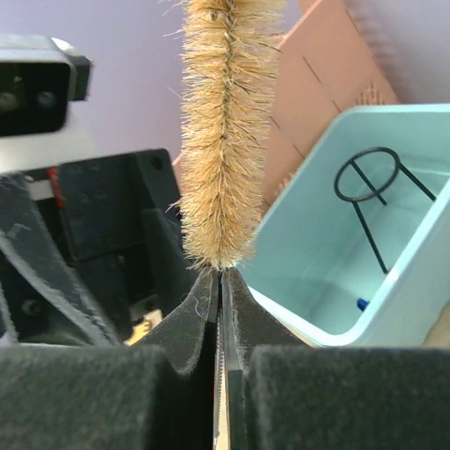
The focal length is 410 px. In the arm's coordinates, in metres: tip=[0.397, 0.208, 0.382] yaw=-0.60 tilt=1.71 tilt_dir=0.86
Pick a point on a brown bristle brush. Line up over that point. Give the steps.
Brown bristle brush: at (232, 37)
Where the gripper would land: below the picture
Error right in the picture ~ 0.054 m
Error up in the picture ~ 0.006 m
Picture right, in the arm's axes = (cos(yaw), sin(yaw)) = (cos(-0.60), sin(-0.60)) = (0.825, -0.565)
Picture up, in the arm's axes = (-sin(yaw), cos(yaw)) = (0.565, 0.825)
Move = error right * picture right + error up * picture up = 0.054 * (0.825, -0.565) + 0.006 * (0.565, 0.825) = (0.048, -0.026) m
New position = tip + move = (0.397, 0.208) + (0.048, -0.026) = (0.445, 0.182) m
Distance to move = sqrt(0.048**2 + (-0.026)**2) = 0.055 m
Lined up before moving (within 0.02 m)? 0.055 >= 0.02, so no
